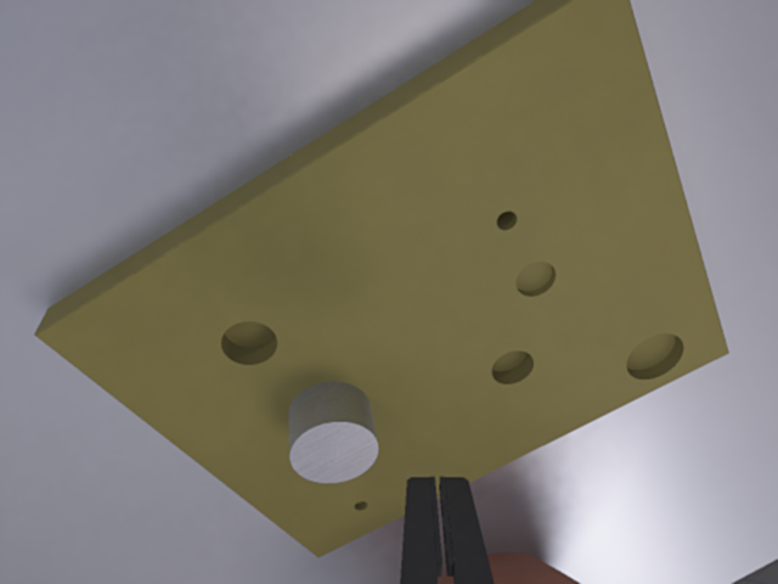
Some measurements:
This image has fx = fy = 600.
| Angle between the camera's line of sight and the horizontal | 55 deg |
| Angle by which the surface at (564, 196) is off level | 0 deg |
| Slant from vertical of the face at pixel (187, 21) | 90 deg |
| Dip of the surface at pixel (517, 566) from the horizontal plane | 54 deg |
